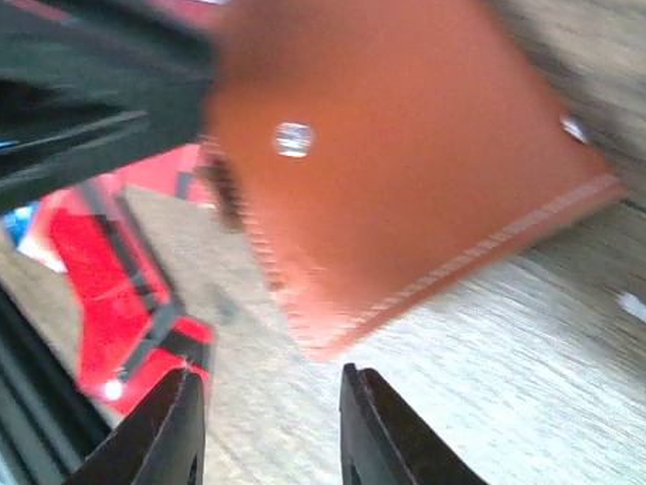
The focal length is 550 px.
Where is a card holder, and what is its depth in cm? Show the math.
Location: (393, 148)
Edge pixels: (216, 190), (506, 30)
Size in the image = √((506 - 216)² + (190 - 30)²) = 331 px
True size ≈ 8.5 cm
Distance from the camera = focal length × true size / size in the image = 550 × 8.5 / 331 = 14.1 cm
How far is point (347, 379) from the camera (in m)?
0.090
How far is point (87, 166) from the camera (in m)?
0.127
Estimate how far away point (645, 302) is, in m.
0.118
